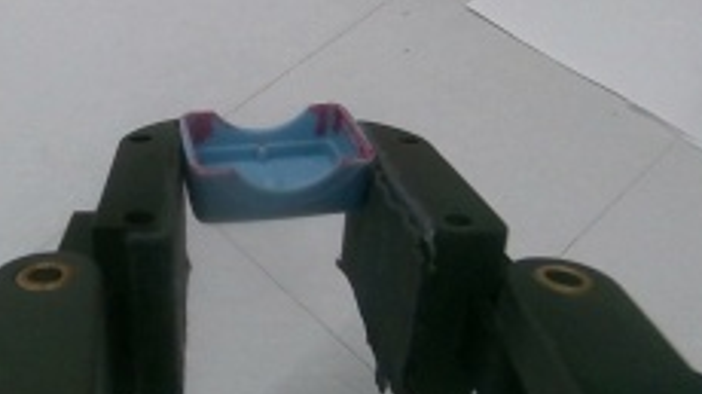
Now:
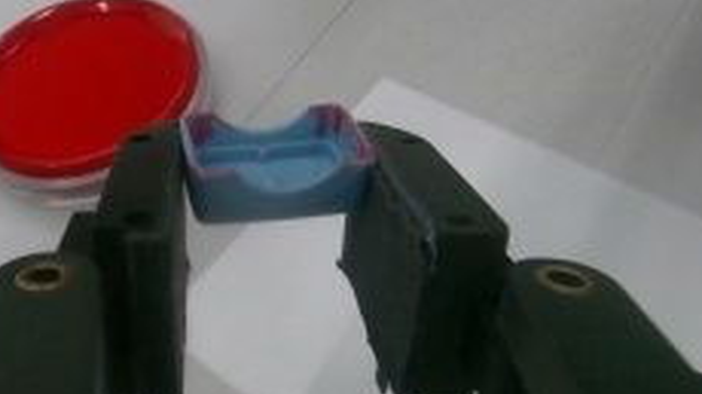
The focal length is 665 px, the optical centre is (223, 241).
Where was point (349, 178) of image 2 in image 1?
on the gripper
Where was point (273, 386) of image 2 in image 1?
[570, 52]
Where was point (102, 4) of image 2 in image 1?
out of view
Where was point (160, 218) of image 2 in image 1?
on the gripper
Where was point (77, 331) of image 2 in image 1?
on the gripper
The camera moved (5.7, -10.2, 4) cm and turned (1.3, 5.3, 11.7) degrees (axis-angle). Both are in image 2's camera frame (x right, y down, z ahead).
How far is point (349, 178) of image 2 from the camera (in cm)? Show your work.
In image 1: it moves with the camera, so can't triangulate
Depth by eye ≈ 8.4 cm
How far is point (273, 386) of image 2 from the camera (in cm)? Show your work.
In image 1: (570, 52)
Lens distortion: small
Corrected for the turn = (570, 52) rotated by (-1.3, -5.3, -11.7) degrees = (452, 18)
Shift in y = 18 - 386 = -368 px
Pixels from centre = 18 - 241 = -223 px
Depth = (focal length × move down - pixels from centre × move ahead) / shift = (665 × (-10.2) - (-223) × 4) / (-368) = (-6783 - (-892)) / (-368) = -5891 / (-368) = 16.0 cm
